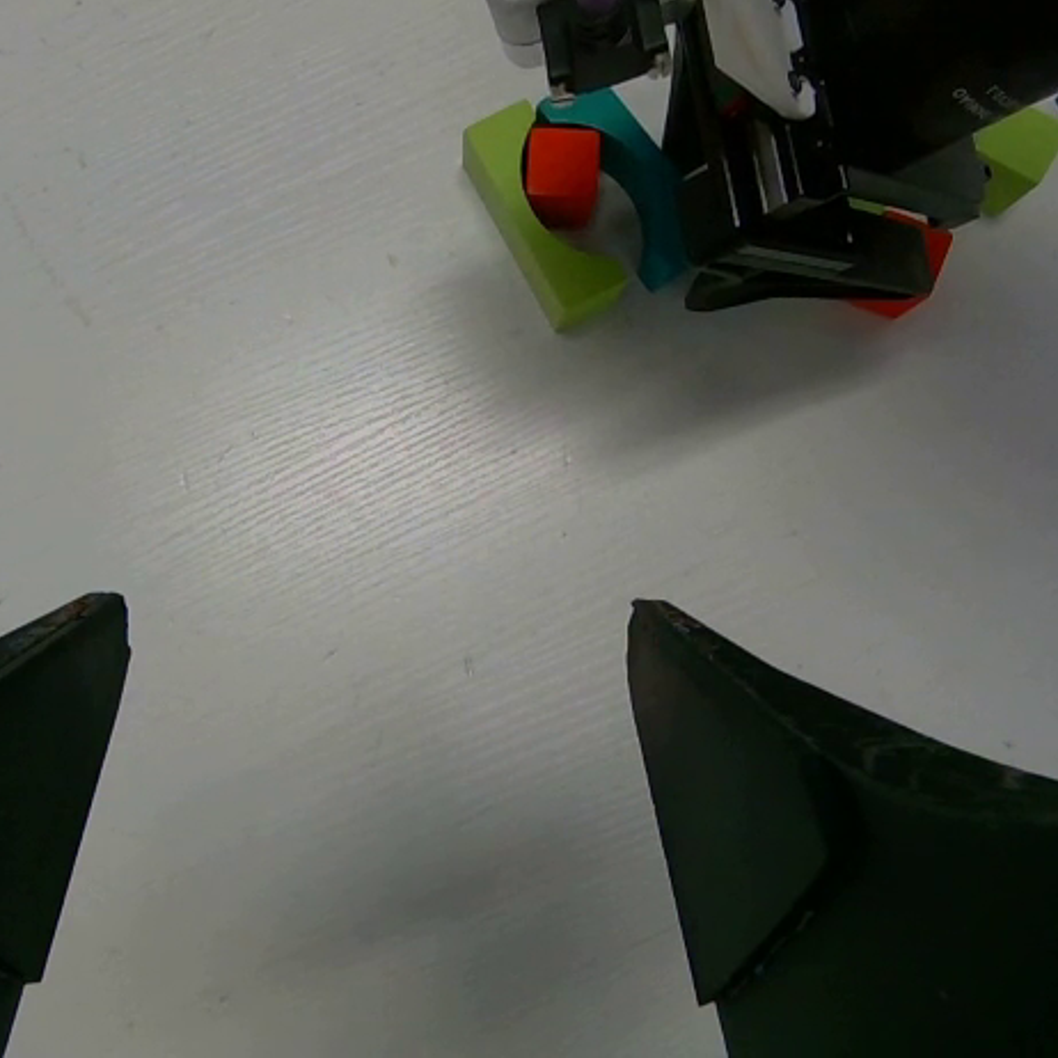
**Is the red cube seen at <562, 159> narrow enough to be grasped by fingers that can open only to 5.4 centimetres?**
yes

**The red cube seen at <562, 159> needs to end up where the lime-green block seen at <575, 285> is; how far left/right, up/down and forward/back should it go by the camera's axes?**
0.4 centimetres to the right, 4.5 centimetres down and 0.5 centimetres back

